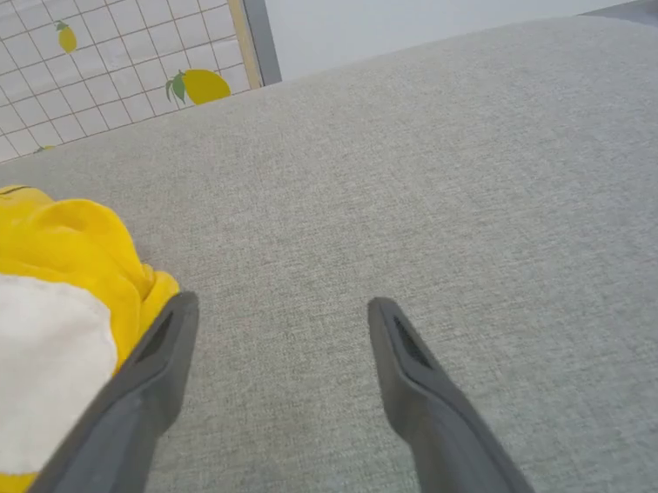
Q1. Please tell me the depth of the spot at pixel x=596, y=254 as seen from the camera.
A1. Looks like 171 millimeters.

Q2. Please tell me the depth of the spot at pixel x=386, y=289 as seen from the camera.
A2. Looks like 160 millimeters.

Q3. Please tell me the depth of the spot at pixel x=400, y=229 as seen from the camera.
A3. Looks like 185 millimeters.

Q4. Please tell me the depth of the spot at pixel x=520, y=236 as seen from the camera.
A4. Looks like 180 millimeters.

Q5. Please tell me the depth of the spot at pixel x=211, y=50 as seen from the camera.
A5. Looks like 766 millimeters.

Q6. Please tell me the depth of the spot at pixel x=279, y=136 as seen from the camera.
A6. Looks like 263 millimeters.

